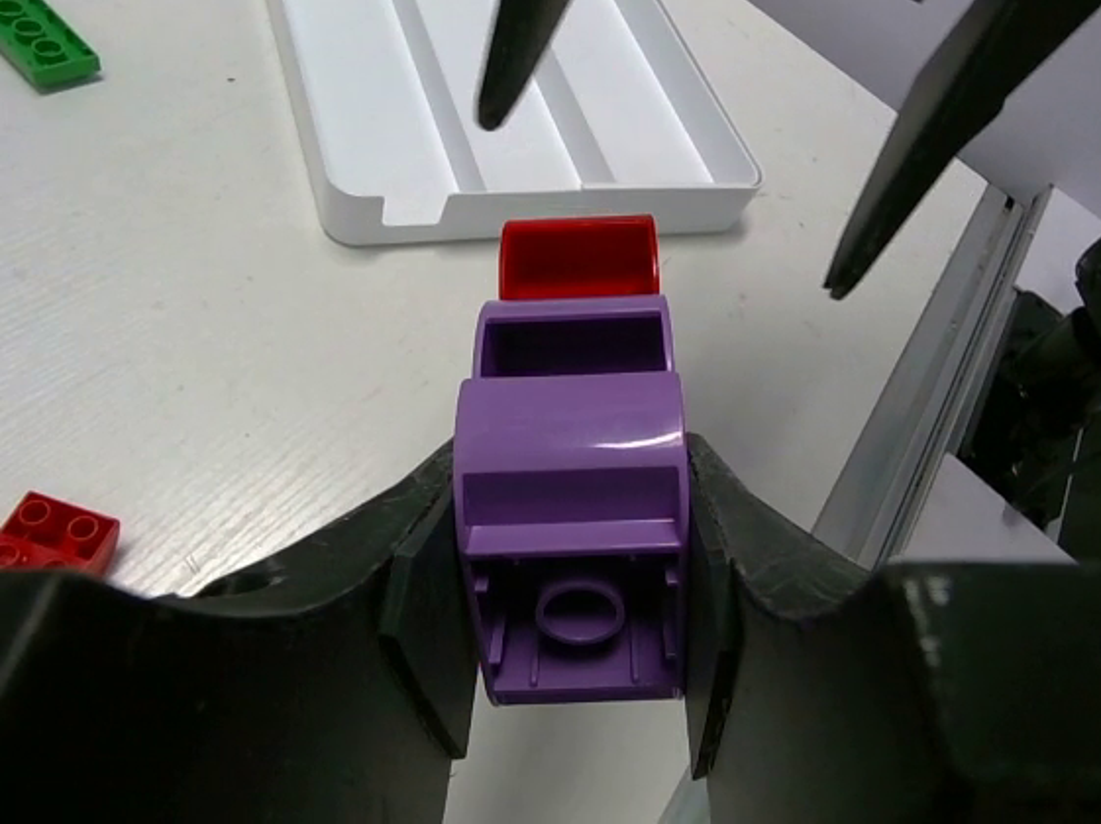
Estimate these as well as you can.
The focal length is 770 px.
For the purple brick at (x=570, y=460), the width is 32 mm.
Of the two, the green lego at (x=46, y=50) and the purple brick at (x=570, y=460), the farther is the green lego.
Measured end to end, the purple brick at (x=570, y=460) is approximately 63 mm.
